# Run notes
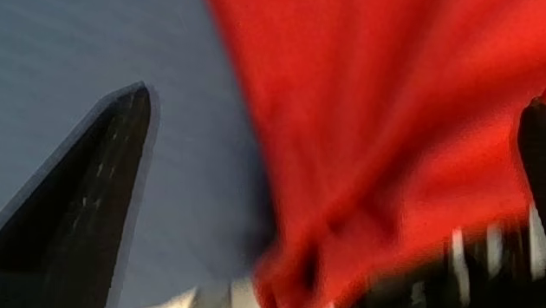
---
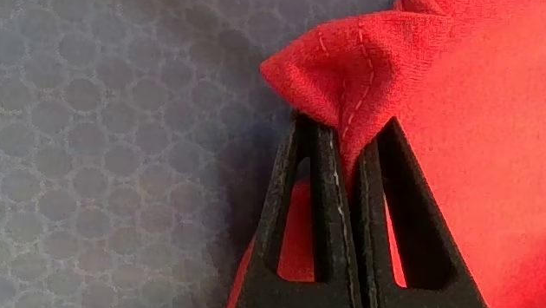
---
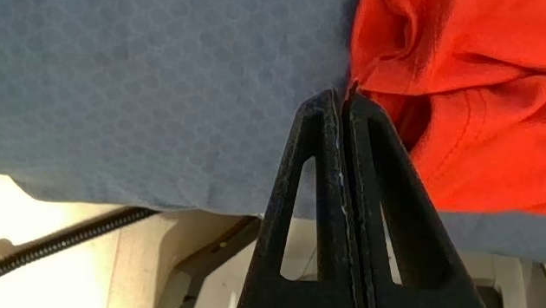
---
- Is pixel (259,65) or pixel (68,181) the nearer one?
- pixel (259,65)
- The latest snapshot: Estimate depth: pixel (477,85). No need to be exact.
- 0.22 metres
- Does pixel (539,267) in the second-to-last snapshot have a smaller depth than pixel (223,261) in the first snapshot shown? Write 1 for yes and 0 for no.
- 1
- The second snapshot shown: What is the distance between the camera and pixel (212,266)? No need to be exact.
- 0.13 metres
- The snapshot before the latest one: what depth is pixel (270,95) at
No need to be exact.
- 0.13 metres
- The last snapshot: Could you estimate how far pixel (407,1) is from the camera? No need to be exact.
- 0.21 metres
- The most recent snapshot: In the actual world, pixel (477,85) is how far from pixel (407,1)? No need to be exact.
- 0.05 metres
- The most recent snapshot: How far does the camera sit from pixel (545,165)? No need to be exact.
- 0.25 metres
